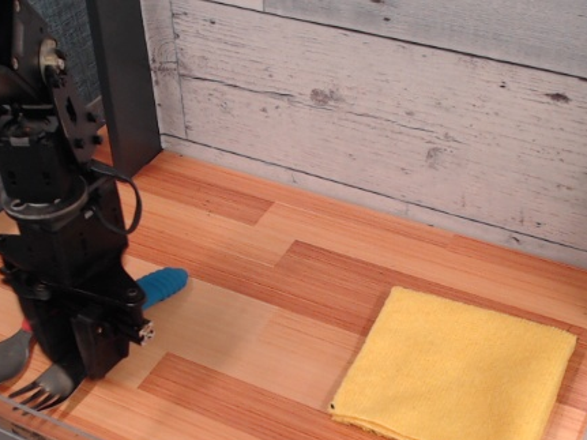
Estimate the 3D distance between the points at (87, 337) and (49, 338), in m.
0.045
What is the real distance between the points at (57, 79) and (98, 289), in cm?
10.7
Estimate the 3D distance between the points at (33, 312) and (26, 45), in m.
0.161
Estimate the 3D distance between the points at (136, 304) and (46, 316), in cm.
7.5
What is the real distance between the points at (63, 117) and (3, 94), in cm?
3.0
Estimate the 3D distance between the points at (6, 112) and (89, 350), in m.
0.125
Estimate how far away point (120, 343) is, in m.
0.458
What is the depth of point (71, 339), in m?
0.478
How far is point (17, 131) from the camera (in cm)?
37.0
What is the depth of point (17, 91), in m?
0.325
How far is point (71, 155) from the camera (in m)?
0.374
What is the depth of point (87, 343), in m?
0.430
